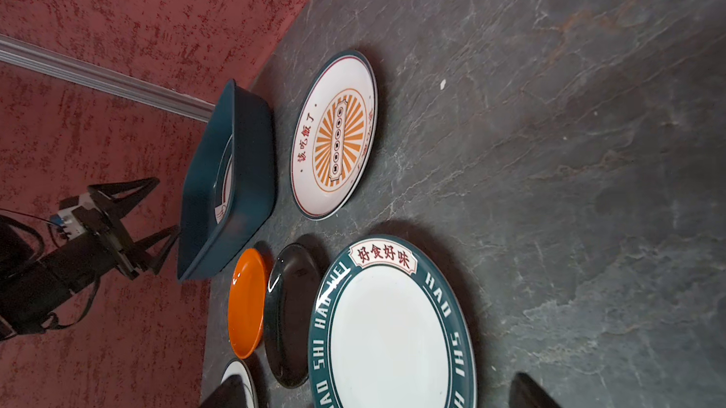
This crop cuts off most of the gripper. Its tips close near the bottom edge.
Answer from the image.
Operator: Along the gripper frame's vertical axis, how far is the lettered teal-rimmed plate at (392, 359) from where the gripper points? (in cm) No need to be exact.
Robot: down: 13
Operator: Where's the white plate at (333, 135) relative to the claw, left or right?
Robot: left
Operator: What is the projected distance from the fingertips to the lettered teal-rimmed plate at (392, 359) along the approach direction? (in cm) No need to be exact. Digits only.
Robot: 12
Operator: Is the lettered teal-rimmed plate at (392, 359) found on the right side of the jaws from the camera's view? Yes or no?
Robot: yes
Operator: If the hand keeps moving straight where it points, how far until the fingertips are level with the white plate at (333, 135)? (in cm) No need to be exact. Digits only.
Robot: 32
